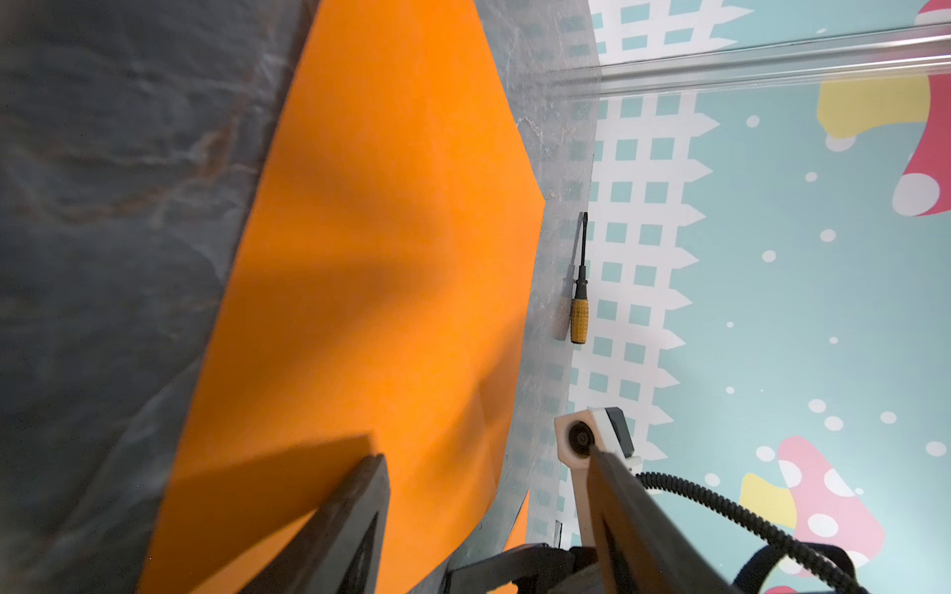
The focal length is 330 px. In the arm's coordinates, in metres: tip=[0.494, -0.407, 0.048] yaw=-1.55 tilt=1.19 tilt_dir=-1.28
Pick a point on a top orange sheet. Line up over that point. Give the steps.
Top orange sheet: at (364, 349)
Spot straight below the gripper: (394, 448)
Gap right in the picture ≈ -0.010 m
Gap up in the picture ≈ 0.036 m
Picture right, in the arm's axes = (cos(yaw), sin(yaw)) = (cos(-1.55), sin(-1.55)) = (0.021, -1.000)
Picture up, in the arm's axes = (-sin(yaw), cos(yaw)) = (1.000, 0.021)
Move = gap right * picture right + gap up * picture up = -0.010 * (0.021, -1.000) + 0.036 * (1.000, 0.021) = (0.036, 0.011) m
Target = tip + move = (0.494, -0.407) + (0.036, 0.011) = (0.530, -0.396) m
Distance to move = sqrt(0.036^2 + 0.011^2) = 0.038 m
Already lined up (within 0.02 m)? 0.038 >= 0.02, so no
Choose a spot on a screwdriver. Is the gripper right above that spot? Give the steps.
Screwdriver: at (579, 306)
Spot straight below the gripper: (394, 448)
Gap right in the picture ≈ 0.361 m
Gap up in the picture ≈ -0.046 m (measured parallel to the ground, though from here the point appears above the landing spot)
Picture right, in the arm's axes = (cos(yaw), sin(yaw)) = (cos(-1.55), sin(-1.55)) = (0.021, -1.000)
Picture up, in the arm's axes = (-sin(yaw), cos(yaw)) = (1.000, 0.021)
Move = gap right * picture right + gap up * picture up = 0.361 * (0.021, -1.000) + (-0.046) * (1.000, 0.021) = (-0.038, -0.362) m
Target = tip + move = (0.494, -0.407) + (-0.038, -0.362) = (0.456, -0.769) m
Distance to move = sqrt((-0.038)^2 + (-0.362)^2) = 0.364 m
Lined up (within 0.02 m)? 0.364 >= 0.02, so no
